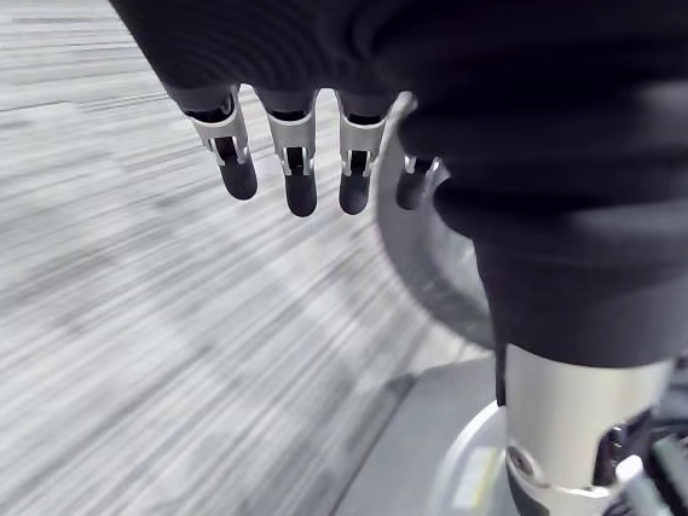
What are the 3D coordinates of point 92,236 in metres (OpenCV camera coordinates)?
(-0.318, -0.028, 0.488)

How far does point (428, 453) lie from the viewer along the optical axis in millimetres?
512

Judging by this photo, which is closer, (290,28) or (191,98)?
(290,28)

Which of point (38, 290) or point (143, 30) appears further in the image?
point (38, 290)

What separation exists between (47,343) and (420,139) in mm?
510

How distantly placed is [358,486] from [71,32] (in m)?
0.793

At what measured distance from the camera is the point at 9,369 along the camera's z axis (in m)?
0.405

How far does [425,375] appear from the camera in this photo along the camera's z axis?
676 mm

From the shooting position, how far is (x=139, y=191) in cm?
53.9

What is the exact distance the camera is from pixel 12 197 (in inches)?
18.09

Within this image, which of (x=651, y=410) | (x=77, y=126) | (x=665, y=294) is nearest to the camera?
(x=665, y=294)

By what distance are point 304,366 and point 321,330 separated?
0.211 feet

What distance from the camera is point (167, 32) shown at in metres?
0.072

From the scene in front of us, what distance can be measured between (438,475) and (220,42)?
0.539 m

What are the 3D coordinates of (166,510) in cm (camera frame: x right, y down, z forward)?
(-19.8, 28.3, 42.5)

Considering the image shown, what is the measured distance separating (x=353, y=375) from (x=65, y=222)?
0.448 metres

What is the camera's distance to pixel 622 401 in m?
0.076

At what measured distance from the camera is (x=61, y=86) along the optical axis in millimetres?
533

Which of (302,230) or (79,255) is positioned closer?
(79,255)

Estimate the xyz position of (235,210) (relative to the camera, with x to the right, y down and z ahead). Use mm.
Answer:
(-175, -76, 604)

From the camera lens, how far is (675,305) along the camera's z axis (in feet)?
0.201

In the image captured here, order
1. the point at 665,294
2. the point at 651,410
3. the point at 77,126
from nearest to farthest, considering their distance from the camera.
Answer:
the point at 665,294, the point at 651,410, the point at 77,126
